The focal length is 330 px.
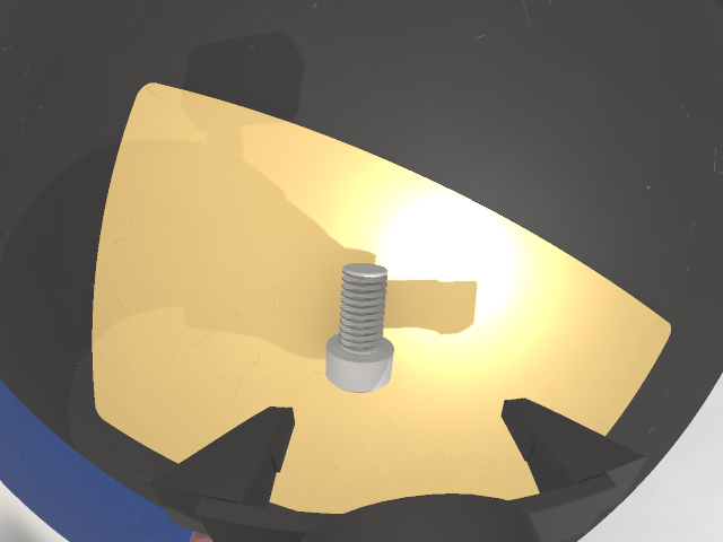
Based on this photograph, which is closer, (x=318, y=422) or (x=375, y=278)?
(x=375, y=278)

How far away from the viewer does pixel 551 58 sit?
0.126 m

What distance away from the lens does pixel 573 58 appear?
125 millimetres

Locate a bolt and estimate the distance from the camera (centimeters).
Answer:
(360, 332), 13.6 centimeters

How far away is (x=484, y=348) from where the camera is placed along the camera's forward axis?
164 millimetres

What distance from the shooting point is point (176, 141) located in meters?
0.138

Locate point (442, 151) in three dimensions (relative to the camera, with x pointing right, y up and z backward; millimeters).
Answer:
(37, 55, -142)

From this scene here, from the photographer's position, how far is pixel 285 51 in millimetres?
130

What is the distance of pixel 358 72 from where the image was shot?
133mm

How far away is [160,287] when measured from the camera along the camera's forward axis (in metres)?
0.158

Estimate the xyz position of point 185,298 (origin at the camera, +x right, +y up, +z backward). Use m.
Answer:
(-0.094, -0.015, -0.159)

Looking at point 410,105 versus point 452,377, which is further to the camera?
point 452,377

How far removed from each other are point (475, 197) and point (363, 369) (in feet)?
0.308

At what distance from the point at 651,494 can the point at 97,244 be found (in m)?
0.671

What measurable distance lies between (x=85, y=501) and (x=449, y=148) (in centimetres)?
287.3

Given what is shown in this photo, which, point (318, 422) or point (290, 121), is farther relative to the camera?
point (318, 422)

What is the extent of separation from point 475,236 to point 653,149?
13.8 centimetres

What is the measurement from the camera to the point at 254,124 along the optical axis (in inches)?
5.40
